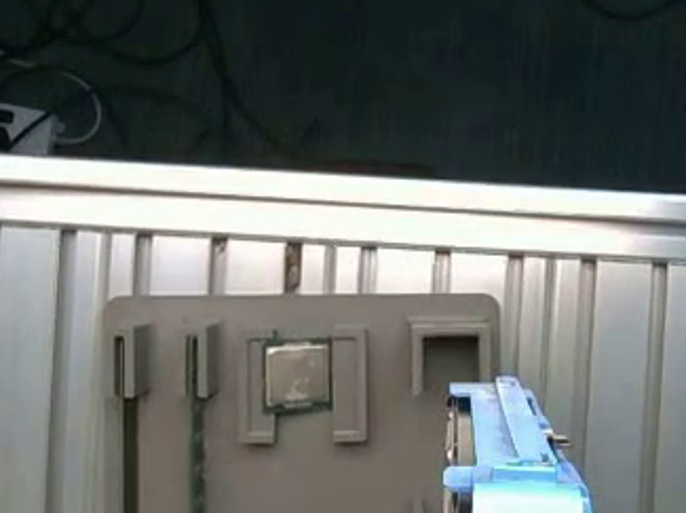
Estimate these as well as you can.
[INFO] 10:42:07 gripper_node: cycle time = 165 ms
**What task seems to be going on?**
Handling computer parts at a fixture

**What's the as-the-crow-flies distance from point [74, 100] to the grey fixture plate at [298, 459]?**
Approx. 101.5cm.

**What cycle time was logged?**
The logged cycle time was 165 ms.

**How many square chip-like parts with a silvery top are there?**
Just one

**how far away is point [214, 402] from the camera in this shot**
Approx. 44.9cm.

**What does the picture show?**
A grey fixture holding a square chip-like part sits on a ribbed metal surface, with a light-blue gripper or tool part at the lower right and dark space with cables behind.

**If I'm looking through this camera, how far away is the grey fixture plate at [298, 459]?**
Approx. 44.6cm.

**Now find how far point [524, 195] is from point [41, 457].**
Approx. 29.3cm.

